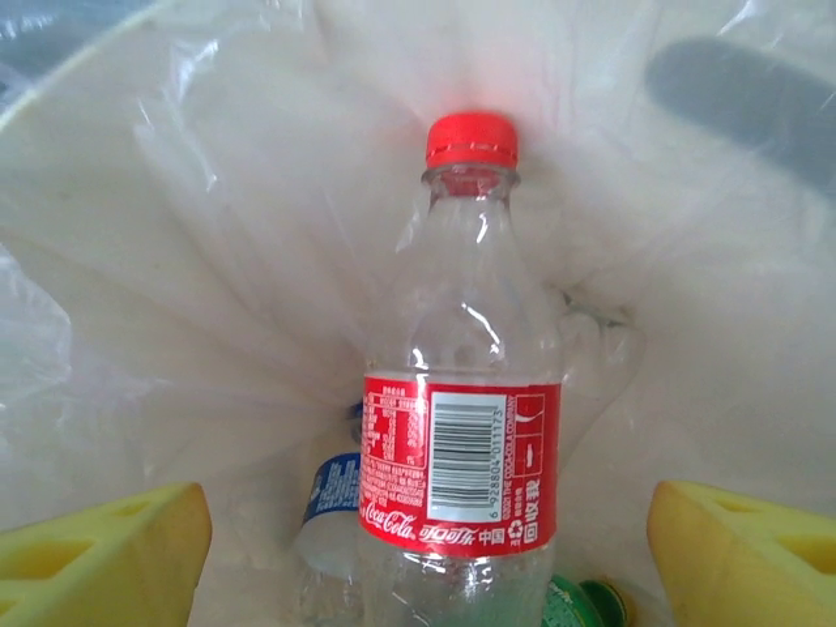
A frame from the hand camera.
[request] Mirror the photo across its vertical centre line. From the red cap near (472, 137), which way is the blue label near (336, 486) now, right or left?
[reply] right
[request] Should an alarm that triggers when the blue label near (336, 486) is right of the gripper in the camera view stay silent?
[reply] yes
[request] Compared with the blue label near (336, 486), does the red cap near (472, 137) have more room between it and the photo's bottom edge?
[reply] yes
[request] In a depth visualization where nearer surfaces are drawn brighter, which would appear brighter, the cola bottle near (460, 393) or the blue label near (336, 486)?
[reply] the cola bottle
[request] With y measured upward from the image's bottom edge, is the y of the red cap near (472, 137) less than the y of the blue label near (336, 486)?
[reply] no
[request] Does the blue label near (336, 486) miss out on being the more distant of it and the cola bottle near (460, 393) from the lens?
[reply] no
